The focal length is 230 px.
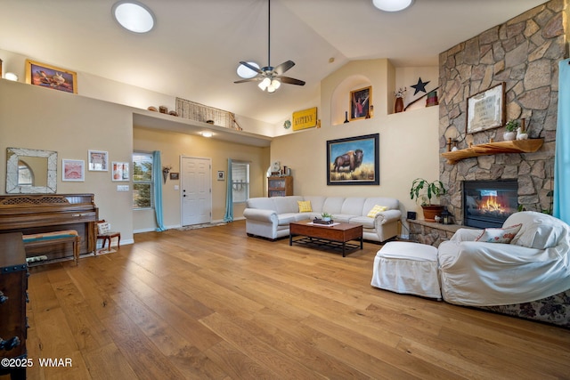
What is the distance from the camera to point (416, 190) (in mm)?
4703

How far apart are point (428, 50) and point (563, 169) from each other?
3138 mm

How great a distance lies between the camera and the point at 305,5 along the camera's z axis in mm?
3885

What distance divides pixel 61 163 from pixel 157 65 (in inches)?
100

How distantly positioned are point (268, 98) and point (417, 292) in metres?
5.96

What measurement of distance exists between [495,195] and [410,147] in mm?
1742

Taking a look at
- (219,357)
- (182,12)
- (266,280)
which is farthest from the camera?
(182,12)

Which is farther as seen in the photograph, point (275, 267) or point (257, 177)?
point (257, 177)

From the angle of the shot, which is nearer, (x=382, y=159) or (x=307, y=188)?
(x=382, y=159)

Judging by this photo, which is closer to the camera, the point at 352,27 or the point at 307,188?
the point at 352,27

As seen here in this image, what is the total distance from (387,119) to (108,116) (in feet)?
18.7

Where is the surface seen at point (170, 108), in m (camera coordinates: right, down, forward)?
(-2.84, -2.03, 5.82)

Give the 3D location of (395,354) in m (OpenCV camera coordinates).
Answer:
(0.74, 1.10, 1.57)

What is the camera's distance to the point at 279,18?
13.9 feet

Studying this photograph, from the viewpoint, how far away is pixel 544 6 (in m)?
3.08

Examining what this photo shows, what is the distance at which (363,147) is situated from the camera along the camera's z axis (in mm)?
5652

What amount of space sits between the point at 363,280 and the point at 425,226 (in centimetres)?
231

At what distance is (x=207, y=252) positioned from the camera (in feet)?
13.3

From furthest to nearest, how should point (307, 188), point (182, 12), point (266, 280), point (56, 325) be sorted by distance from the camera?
point (307, 188) → point (182, 12) → point (266, 280) → point (56, 325)

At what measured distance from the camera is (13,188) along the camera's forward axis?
355cm

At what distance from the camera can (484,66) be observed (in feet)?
12.5

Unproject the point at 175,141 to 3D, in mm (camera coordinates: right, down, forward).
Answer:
(-3000, -1347, 6453)

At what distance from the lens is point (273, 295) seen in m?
2.45
